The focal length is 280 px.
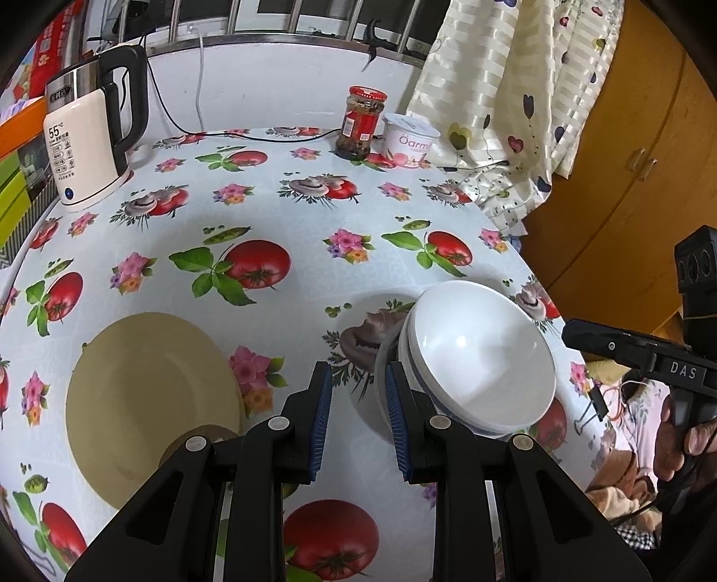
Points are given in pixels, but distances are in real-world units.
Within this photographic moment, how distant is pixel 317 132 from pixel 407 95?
1.022ft

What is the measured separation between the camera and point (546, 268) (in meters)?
0.893

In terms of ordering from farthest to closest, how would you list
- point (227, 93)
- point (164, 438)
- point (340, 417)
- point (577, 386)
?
1. point (227, 93)
2. point (577, 386)
3. point (340, 417)
4. point (164, 438)

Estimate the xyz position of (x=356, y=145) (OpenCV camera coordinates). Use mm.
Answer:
(0, -273, 429)

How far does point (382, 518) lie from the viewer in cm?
15.2

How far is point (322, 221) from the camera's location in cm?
32.3

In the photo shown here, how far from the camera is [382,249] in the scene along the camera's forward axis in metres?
0.317

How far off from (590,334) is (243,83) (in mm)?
742

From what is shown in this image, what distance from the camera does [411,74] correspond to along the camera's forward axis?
540 millimetres

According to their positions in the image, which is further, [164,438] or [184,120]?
[184,120]

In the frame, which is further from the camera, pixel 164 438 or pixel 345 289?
pixel 345 289

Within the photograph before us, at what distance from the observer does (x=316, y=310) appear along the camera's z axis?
0.246 m

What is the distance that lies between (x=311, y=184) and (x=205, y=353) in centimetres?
29.6

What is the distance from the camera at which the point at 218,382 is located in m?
0.156

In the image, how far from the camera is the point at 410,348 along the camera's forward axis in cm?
14.6

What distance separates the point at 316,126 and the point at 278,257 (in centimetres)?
52.6

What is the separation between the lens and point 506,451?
0.212ft

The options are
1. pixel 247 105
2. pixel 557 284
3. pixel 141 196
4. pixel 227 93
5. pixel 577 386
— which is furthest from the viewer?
pixel 557 284

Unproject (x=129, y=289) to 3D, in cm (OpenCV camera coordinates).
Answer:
(-22.5, -1.1, 20.5)

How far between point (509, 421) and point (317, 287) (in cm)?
19.9

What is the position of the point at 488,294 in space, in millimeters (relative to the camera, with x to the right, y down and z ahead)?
(98, -5, 189)

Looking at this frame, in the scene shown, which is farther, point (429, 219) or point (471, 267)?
point (429, 219)

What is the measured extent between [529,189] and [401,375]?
2.224 feet
